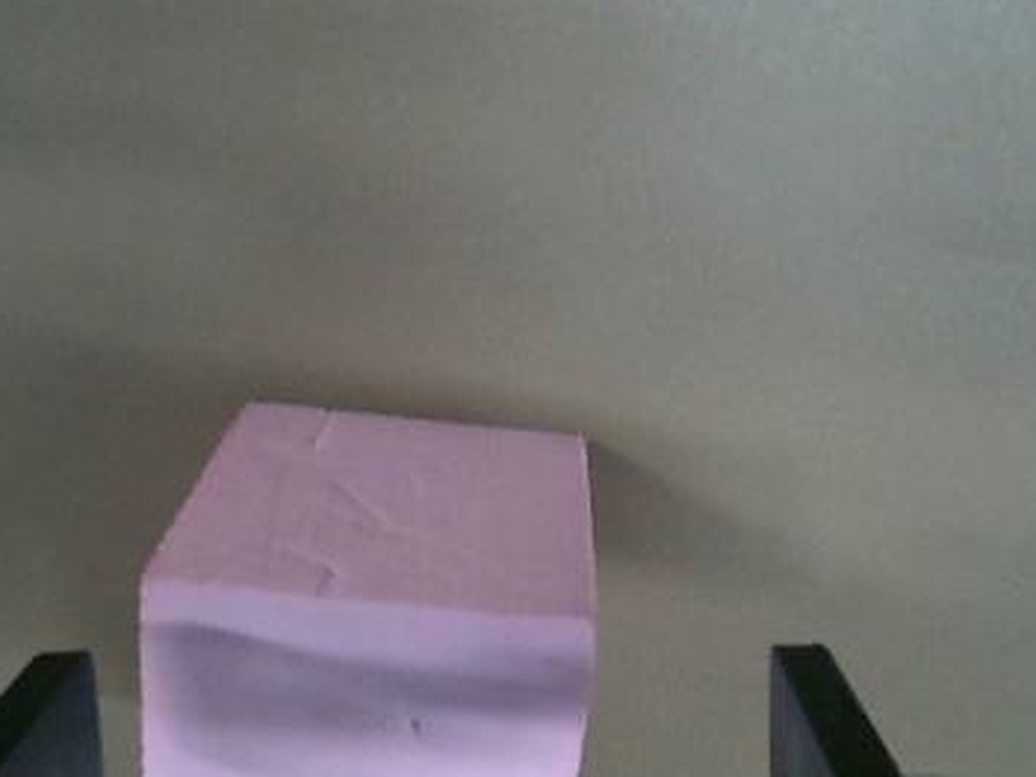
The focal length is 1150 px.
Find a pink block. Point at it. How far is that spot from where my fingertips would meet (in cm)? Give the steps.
Where the fingertips would meet: pixel (436, 663), depth: about 16.4 cm
Pink block: pixel (370, 589), depth: about 15.2 cm
Ahead = object depth - fingertip depth = 15.2 - 16.4 = -1.2 cm
Right of the fingertips: about -0.8 cm
Down from the fingertips: about -1.4 cm
Straight-line distance = sqrt(ahead^2 + right^2 + down^2) = sqrt((-1.2)^2 + (-0.8)^2 + (-1.4)^2) = 2.0 cm
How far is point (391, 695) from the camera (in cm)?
15.1
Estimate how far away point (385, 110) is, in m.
0.194
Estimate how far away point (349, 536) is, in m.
0.165
